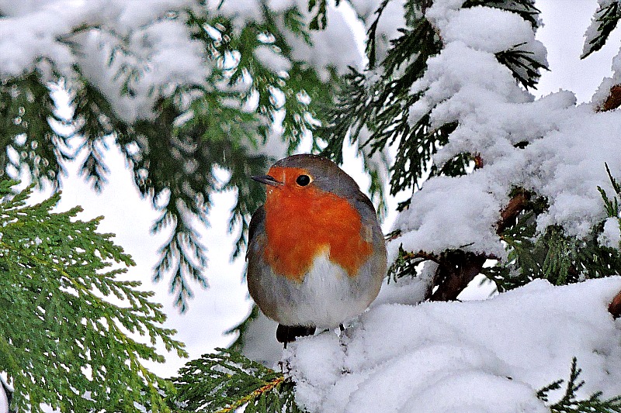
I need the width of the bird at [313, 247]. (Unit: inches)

3 inches

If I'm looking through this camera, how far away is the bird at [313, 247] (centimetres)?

46 centimetres

